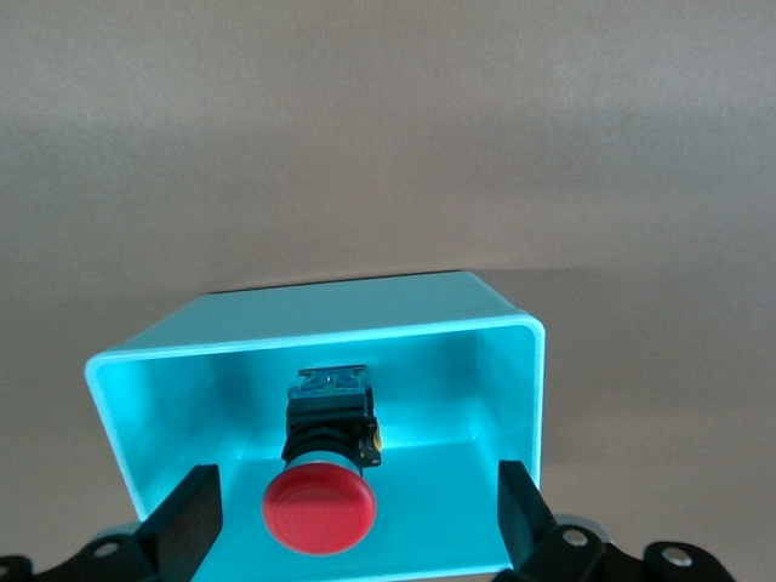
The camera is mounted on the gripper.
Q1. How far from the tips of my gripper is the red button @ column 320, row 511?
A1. roughly 0.018 m

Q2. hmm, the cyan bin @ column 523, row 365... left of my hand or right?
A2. right

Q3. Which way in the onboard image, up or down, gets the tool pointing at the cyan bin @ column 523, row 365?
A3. up

